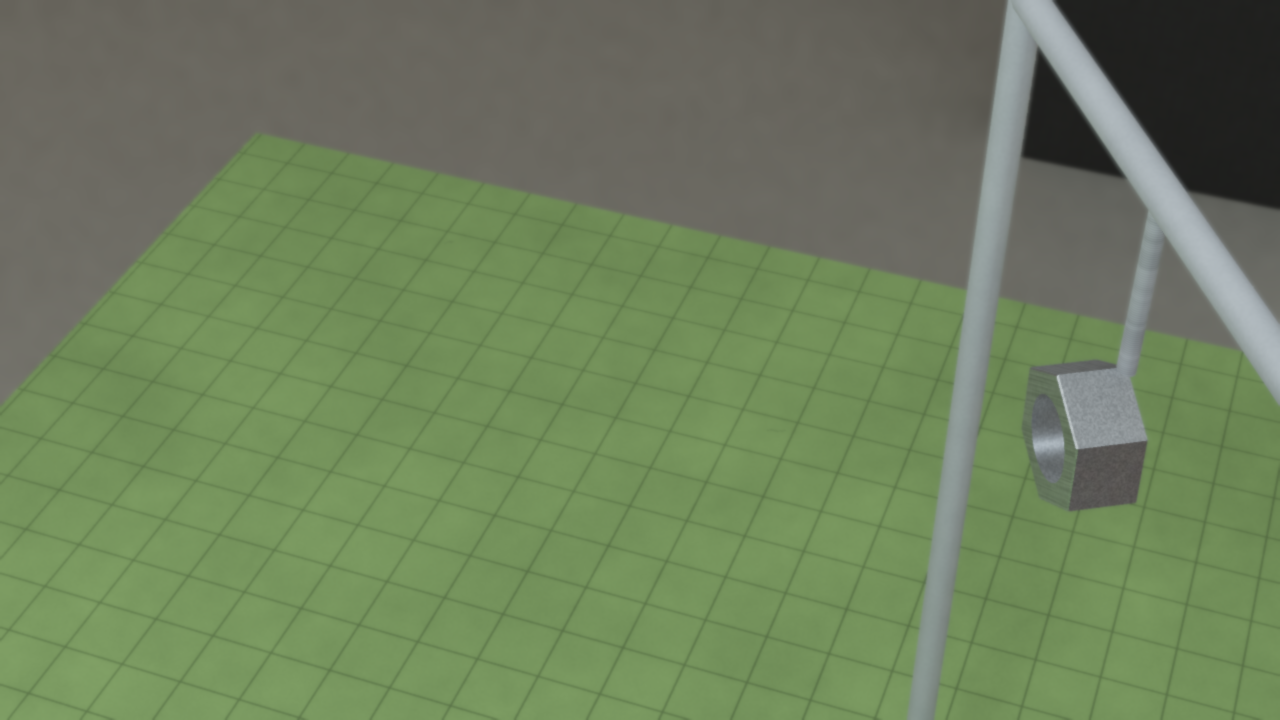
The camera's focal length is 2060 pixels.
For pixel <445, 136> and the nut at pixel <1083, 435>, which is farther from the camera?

Of the pair pixel <445, 136> and the nut at pixel <1083, 435>, the one farther out is pixel <445, 136>.

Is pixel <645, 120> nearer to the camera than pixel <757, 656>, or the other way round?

Comparing pixel <757, 656> and pixel <645, 120>, the smaller distance from the camera belongs to pixel <757, 656>.

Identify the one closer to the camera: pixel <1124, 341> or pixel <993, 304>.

Measured from the camera, the closer of pixel <1124, 341> and pixel <993, 304> is pixel <1124, 341>.

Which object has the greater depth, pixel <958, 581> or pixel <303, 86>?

Of the two, pixel <958, 581> and pixel <303, 86>, the farther is pixel <303, 86>.

